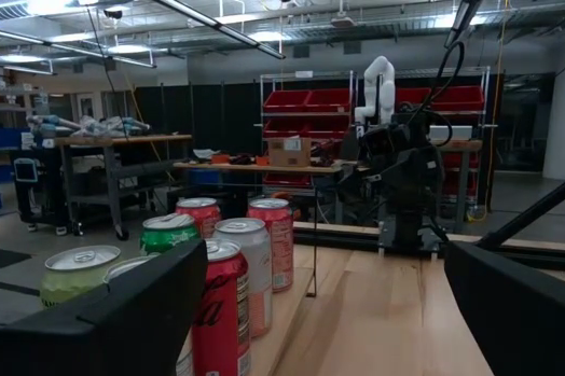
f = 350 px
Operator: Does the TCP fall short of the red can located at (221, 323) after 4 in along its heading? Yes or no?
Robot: yes
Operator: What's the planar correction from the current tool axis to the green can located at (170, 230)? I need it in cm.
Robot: 14.7 cm left and 10.4 cm down
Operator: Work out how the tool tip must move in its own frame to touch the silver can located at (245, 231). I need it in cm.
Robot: 6.6 cm left, 10.0 cm down and 22.9 cm forward
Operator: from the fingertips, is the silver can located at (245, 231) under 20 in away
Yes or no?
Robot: yes
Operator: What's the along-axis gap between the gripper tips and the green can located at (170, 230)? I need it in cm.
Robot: approx. 23.8 cm
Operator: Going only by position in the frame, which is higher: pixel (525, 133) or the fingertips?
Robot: pixel (525, 133)
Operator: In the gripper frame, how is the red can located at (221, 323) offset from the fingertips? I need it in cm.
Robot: 7.4 cm left, 13.9 cm down and 13.5 cm forward
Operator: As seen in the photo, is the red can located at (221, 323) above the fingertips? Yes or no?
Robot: no
